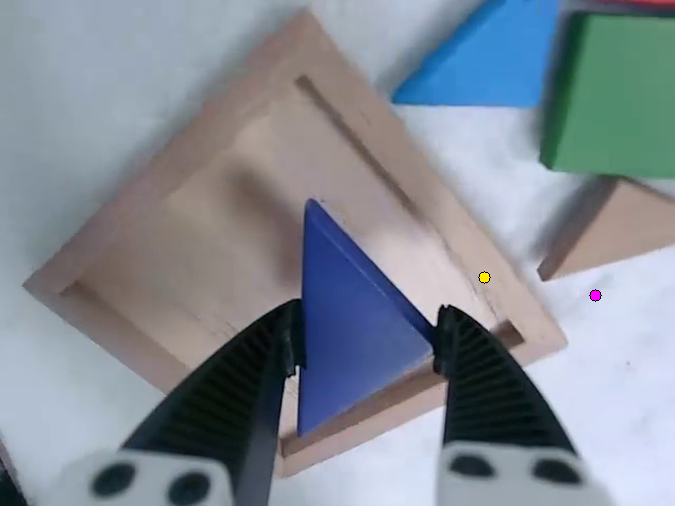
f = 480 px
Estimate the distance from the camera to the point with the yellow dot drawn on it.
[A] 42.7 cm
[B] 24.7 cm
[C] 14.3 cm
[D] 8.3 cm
[C]
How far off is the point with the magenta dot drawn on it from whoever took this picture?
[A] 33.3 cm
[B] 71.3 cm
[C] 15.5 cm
[C]
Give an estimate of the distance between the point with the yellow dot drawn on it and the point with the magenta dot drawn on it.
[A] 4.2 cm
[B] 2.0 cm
[A]
